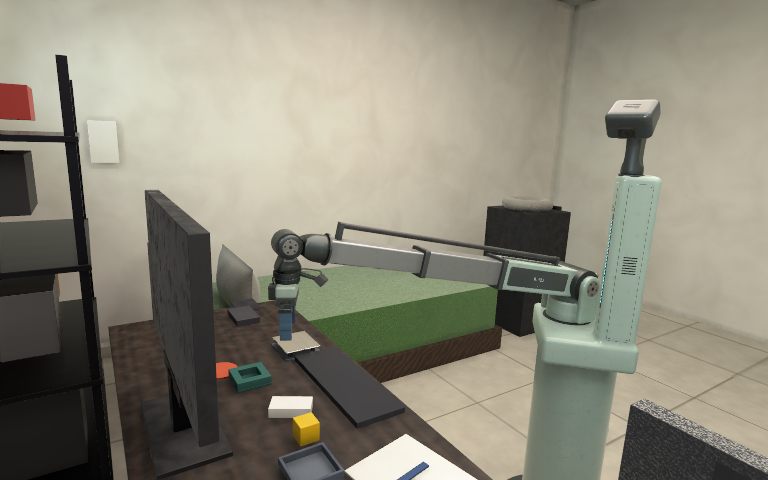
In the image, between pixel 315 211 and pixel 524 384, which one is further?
pixel 315 211

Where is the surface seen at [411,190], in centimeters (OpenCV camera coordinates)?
(24.5, -44.1, 415.5)

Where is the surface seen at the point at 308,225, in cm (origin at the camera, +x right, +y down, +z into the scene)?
(-59.7, -11.5, 369.0)

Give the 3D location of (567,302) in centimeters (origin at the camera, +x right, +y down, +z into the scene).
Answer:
(62.1, 21.2, 158.1)

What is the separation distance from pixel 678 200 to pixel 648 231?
332.5cm

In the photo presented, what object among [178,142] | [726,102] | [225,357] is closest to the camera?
[225,357]

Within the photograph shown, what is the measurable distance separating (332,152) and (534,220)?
162.2 centimetres

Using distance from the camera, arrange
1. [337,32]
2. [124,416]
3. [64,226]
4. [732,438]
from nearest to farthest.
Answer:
1. [124,416]
2. [64,226]
3. [732,438]
4. [337,32]

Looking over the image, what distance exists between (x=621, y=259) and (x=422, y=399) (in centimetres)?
164.0

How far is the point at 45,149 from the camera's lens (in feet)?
8.875

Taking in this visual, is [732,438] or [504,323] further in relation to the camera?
[504,323]

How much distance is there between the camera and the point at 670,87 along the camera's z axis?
407.9cm

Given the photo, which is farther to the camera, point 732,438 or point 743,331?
point 743,331

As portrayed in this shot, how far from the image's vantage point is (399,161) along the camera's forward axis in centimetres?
402.5

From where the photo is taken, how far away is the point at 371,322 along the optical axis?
9.030ft

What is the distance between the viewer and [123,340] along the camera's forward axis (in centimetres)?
163.1

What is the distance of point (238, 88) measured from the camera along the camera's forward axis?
3.203m

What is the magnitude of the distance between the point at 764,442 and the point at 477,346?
1.587 metres

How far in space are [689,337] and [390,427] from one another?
3486mm

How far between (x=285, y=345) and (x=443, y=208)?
3034 mm

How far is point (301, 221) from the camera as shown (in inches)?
143.73

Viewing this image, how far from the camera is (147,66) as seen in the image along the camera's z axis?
113.85 inches

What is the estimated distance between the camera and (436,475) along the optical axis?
1.024 m
